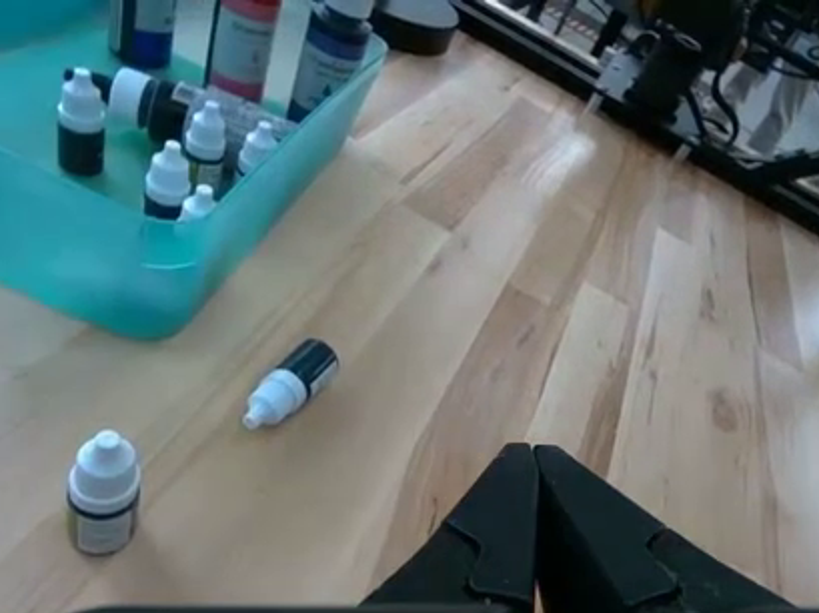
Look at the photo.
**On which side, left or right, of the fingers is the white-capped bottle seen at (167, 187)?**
left

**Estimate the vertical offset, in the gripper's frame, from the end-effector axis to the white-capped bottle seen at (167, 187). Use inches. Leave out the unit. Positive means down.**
-1.3

